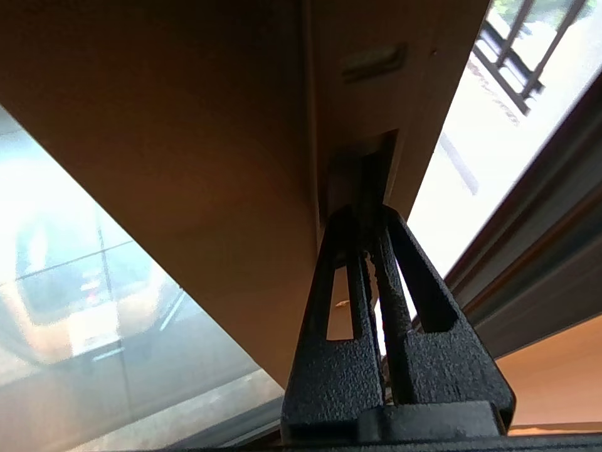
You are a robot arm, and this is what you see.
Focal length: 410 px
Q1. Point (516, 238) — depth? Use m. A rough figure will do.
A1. around 0.32 metres

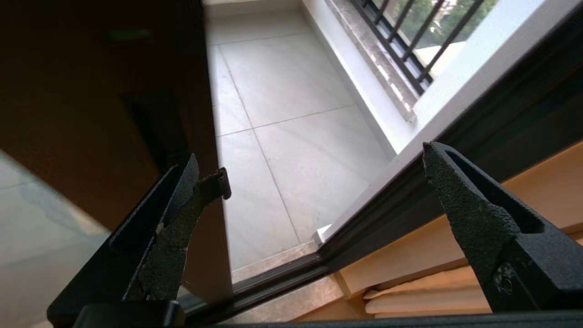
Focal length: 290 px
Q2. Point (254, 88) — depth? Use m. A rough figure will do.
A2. around 1.59 metres

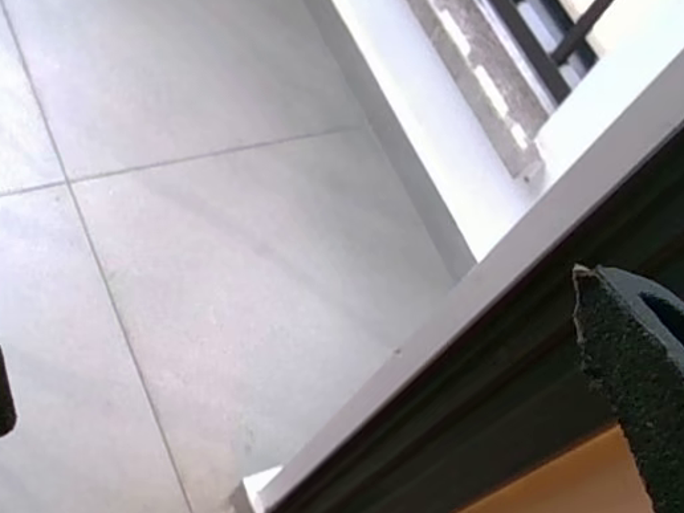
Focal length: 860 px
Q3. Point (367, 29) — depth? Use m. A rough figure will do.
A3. around 1.70 metres

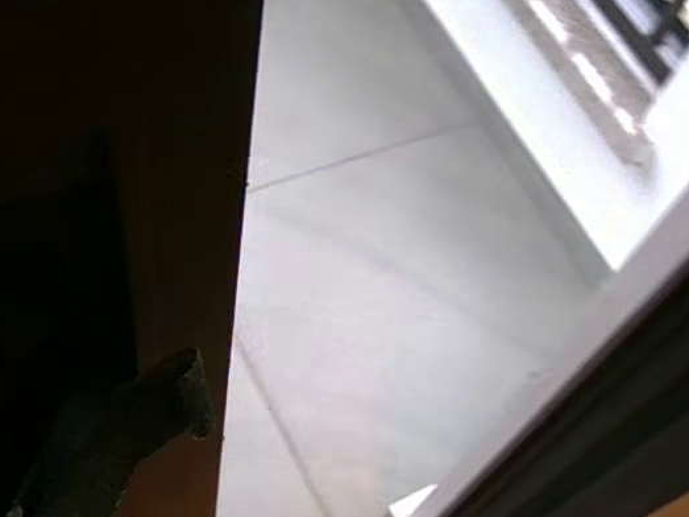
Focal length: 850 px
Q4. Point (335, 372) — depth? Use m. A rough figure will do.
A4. around 1.34 metres

